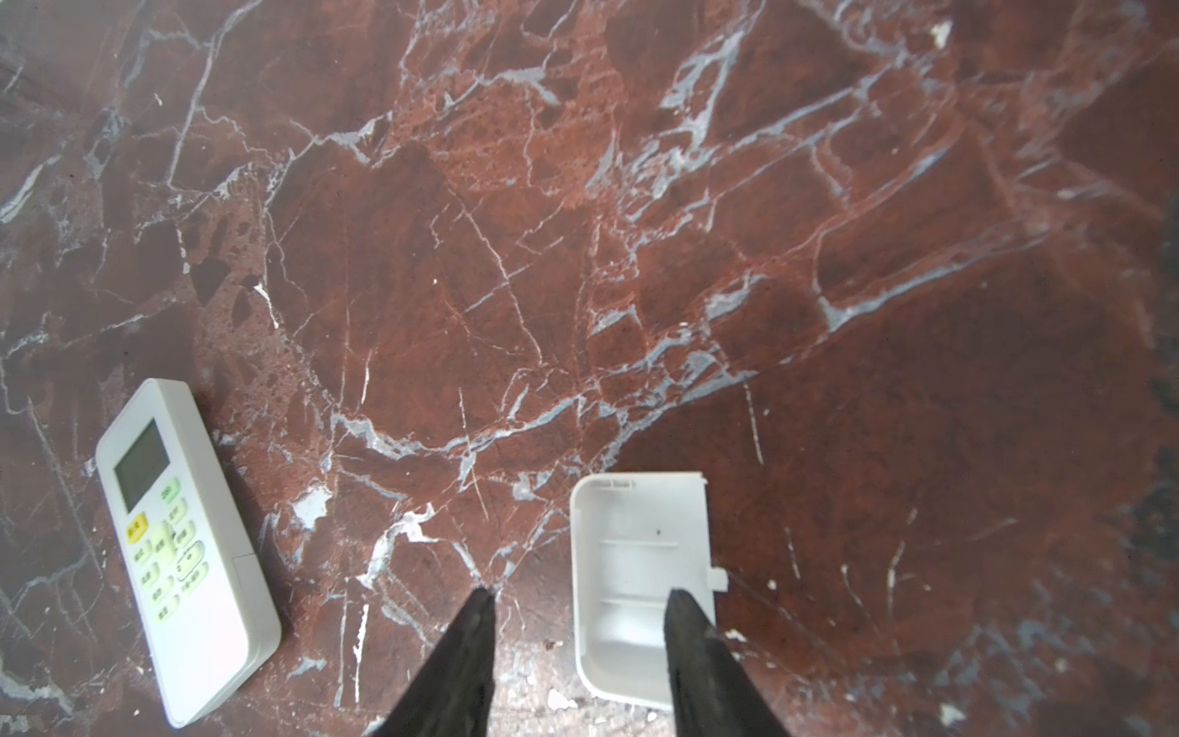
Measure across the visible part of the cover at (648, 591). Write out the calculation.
Actual size ≈ 4.2 cm
Opposite edges: (573, 594), (725, 589)
Size in pixels = √((725 − 573)² + (594 − 589)²) = 152 px
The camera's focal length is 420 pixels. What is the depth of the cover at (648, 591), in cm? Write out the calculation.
Depth = focal length × actual size / size in pixels = 420 × 4.2 / 152 = 11.6 cm
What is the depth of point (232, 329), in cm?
20.0
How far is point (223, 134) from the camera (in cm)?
21.9
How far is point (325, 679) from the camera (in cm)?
15.9
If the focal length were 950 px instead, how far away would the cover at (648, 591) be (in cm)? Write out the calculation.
Depth = focal length × actual size / size in pixels = 950 × 4.2 / 152 = 26.2 cm
